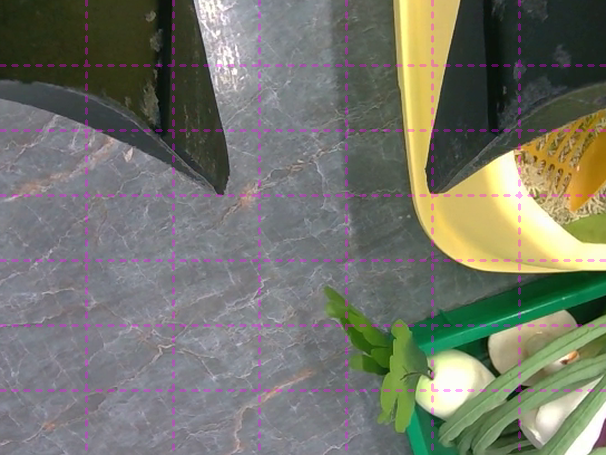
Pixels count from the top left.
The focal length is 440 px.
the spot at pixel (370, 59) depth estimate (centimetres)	34
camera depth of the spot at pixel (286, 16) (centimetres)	33
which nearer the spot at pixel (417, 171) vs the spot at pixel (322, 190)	spot at pixel (417, 171)
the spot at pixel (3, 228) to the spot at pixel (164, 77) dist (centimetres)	33
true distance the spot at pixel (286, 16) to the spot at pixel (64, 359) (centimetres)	34
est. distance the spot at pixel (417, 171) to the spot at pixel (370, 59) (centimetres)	11
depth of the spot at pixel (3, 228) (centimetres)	35
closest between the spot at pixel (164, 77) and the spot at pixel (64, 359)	spot at pixel (164, 77)
